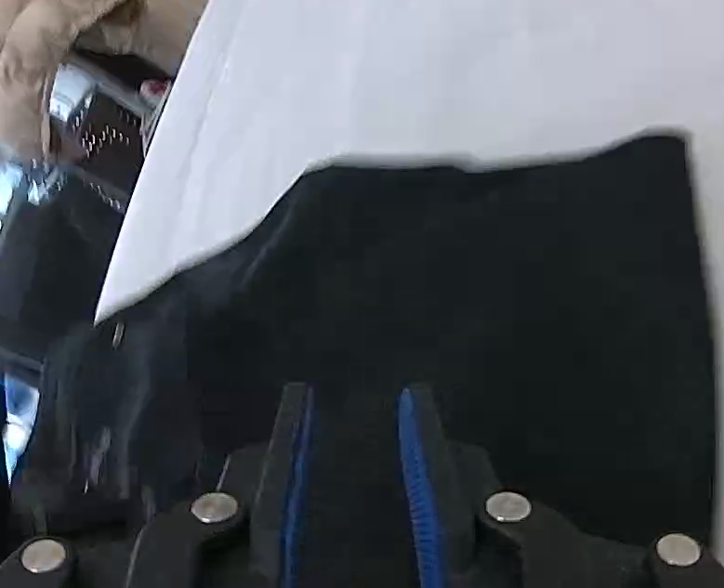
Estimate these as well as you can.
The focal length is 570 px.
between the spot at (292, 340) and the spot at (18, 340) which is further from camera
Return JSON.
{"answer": "spot at (18, 340)"}
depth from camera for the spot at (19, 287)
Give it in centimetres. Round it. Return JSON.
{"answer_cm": 135}
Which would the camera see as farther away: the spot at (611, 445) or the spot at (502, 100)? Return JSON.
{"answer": "spot at (502, 100)"}
